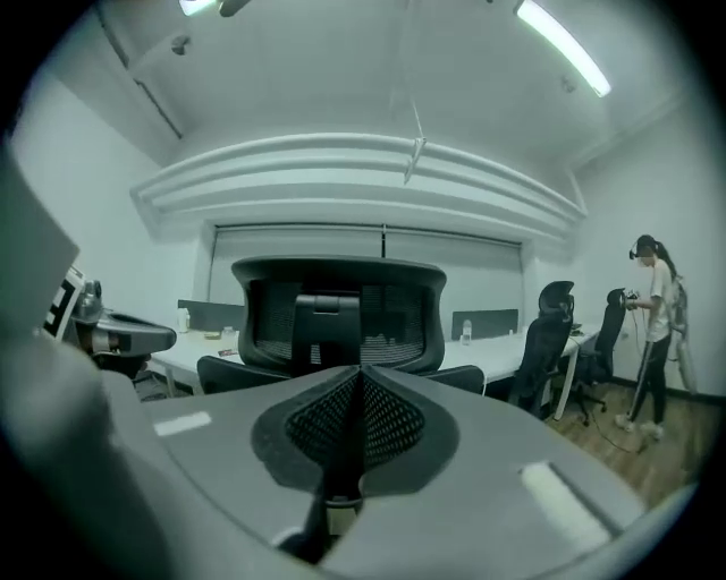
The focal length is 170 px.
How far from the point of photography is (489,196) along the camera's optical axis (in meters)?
1.301

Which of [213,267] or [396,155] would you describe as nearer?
[396,155]

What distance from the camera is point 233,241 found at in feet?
4.667

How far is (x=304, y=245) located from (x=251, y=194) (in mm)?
665

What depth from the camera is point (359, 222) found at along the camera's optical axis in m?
1.487

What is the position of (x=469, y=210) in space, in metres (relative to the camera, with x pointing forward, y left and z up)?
(1.392, -0.990, 0.730)

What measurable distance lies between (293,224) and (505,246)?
225.8 cm

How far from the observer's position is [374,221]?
1467 millimetres

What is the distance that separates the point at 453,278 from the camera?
5.016 feet

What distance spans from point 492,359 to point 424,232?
3.946 ft

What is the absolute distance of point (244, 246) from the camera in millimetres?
1428

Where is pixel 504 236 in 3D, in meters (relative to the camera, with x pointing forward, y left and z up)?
(1.521, -1.523, 0.558)

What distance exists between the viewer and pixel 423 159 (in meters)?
1.009

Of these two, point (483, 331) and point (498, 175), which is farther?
point (483, 331)

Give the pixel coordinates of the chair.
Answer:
(339,313)

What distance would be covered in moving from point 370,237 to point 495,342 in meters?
1.355

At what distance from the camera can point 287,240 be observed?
1.462 m
